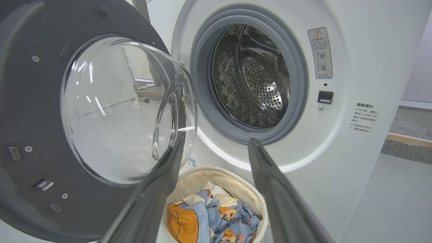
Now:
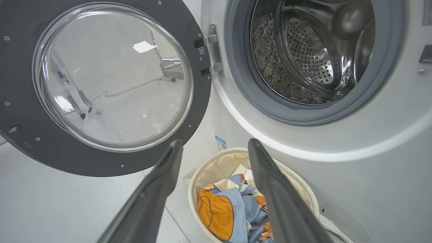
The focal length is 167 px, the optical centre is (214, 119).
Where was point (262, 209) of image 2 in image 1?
[224, 218]
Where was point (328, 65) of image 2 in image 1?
[277, 95]
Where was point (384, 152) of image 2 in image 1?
[307, 164]
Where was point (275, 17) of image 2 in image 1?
[235, 55]
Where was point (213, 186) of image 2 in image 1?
[181, 201]
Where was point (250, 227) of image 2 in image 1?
[213, 235]
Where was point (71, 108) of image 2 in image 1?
hidden
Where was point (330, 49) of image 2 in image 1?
[278, 83]
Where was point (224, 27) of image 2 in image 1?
[191, 66]
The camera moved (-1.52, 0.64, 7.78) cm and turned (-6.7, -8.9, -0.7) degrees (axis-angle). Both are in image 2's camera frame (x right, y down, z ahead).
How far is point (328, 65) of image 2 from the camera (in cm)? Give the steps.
In image 1: (277, 95)
Lens distortion: small
Corrected for the turn = (277, 95) rotated by (6.7, 8.9, 0.7) degrees = (311, 73)
Parallax in x = 311 - 328 = -17 px
Pixels from centre = 311 - 214 = 97 px
Depth = (focal length * move right - pixels from centre * move ahead) / parallax = (167 * (-1.52) - 97 * 7.78) / (-17) = (-253.84 - 754.66) / (-17) = -1008.5 / (-17) = 59.3 cm
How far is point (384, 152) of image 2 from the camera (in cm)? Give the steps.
In image 1: (307, 164)
Lens distortion: too large to triangulate
Estimated depth: about 24.5 cm
